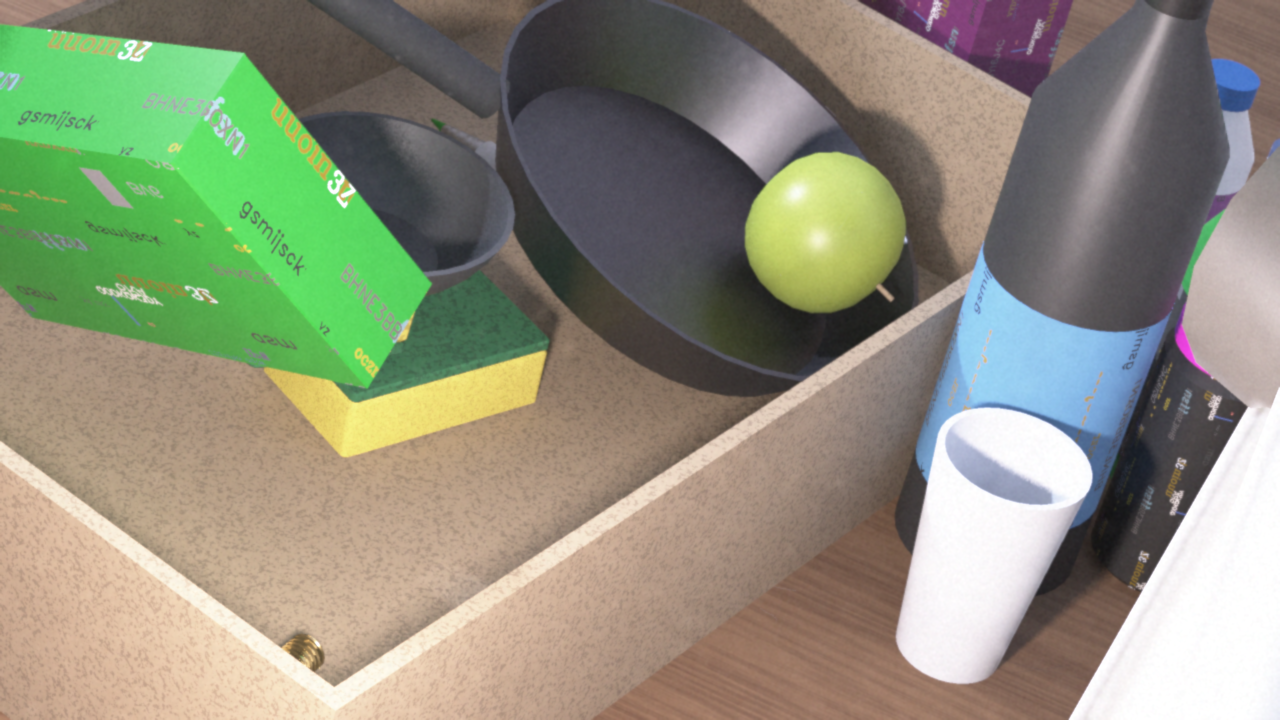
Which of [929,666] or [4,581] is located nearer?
[4,581]

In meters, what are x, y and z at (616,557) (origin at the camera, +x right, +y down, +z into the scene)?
(-0.009, 0.079, 1.213)

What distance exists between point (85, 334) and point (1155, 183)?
1.636 feet

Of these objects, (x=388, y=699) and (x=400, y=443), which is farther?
(x=400, y=443)

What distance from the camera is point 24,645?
3.892 feet

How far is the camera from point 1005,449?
1.337 metres

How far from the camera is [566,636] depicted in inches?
47.78

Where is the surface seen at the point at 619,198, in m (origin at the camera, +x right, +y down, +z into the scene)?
(-0.010, -0.078, 1.473)

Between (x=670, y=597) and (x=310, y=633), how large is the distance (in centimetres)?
15.3

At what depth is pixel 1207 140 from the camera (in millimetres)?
1276

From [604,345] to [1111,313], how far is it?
0.287 meters

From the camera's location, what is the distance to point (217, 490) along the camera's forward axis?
1345 millimetres

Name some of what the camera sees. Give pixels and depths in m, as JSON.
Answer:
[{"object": "box", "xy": [188, 210], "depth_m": 1.155}, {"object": "pan", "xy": [649, 179], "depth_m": 1.497}]

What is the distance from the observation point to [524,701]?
121.3cm

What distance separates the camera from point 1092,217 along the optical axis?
1281 mm

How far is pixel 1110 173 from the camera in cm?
126.8

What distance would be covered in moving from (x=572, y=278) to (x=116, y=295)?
0.713ft

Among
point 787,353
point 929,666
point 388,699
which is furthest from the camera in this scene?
point 787,353
